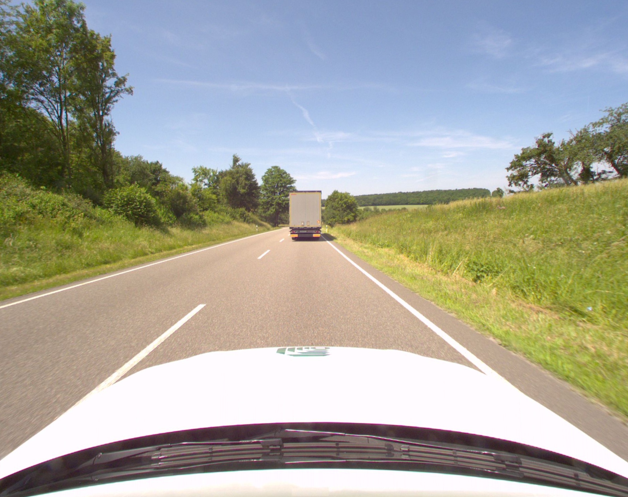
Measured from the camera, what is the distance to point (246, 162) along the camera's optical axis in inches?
2735

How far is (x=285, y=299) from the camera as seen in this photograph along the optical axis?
259 inches

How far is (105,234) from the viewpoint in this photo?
17338mm

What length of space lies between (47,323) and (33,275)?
6386 millimetres

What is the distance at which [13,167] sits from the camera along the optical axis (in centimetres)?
2093

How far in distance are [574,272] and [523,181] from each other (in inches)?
1686

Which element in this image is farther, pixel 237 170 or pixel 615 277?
pixel 237 170

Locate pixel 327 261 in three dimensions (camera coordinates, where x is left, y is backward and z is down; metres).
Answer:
(-0.47, -12.87, 0.46)

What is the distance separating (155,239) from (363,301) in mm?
19040

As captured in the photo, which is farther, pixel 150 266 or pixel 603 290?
pixel 150 266

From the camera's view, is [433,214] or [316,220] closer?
[433,214]

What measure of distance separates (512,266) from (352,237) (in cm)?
2180

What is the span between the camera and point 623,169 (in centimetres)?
3283

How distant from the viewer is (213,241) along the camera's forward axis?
975 inches

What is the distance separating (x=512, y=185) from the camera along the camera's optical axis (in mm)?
42241

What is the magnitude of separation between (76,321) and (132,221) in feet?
63.7

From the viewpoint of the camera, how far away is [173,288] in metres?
7.72

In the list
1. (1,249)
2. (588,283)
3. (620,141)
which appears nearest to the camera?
(588,283)

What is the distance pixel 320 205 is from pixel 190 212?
16.6 metres

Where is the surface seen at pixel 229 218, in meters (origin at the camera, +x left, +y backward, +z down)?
(13.58, -51.58, -4.79)

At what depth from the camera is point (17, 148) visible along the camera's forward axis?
839 inches

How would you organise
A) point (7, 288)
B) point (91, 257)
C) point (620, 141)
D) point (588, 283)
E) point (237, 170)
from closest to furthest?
point (588, 283)
point (7, 288)
point (91, 257)
point (620, 141)
point (237, 170)

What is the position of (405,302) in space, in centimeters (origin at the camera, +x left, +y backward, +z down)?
(-168, -633, 97)
